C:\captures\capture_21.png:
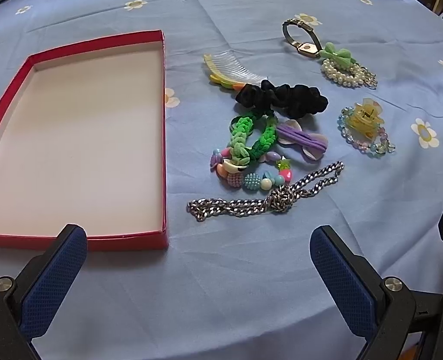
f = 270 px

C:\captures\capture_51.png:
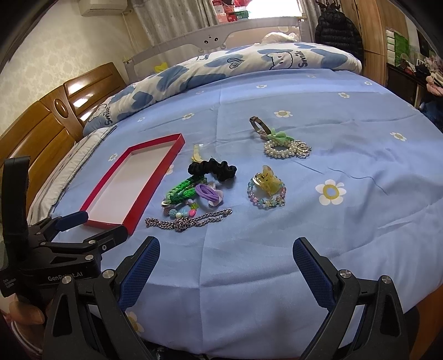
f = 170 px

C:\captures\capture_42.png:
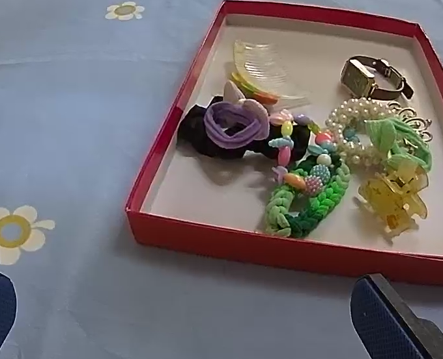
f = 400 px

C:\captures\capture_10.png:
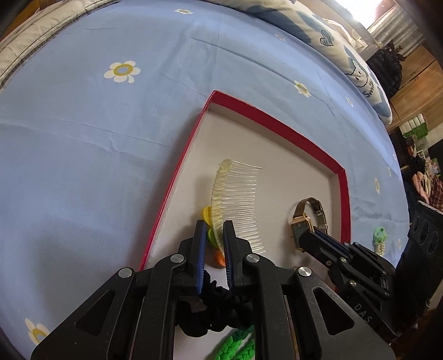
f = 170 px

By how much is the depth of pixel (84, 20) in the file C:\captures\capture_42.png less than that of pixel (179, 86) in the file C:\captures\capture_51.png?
42.0 centimetres

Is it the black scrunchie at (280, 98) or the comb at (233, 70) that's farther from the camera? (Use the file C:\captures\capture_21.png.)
the comb

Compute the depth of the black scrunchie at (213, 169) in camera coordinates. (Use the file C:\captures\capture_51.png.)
approx. 27.9 centimetres

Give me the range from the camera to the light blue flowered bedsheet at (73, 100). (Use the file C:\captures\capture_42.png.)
approx. 31.5 centimetres

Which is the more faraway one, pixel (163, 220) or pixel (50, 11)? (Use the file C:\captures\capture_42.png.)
pixel (50, 11)

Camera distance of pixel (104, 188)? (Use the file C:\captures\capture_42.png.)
approx. 24.9 centimetres

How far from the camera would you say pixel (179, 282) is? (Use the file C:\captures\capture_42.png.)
approx. 20.5 centimetres

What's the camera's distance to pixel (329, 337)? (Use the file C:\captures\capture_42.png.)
approx. 18.4 centimetres

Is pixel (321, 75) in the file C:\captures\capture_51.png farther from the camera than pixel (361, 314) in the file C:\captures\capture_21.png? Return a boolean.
true

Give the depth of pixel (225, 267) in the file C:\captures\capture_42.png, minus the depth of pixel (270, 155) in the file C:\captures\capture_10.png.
3.0 centimetres

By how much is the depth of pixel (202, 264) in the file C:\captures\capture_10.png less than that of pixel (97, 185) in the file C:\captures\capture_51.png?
28.1 centimetres

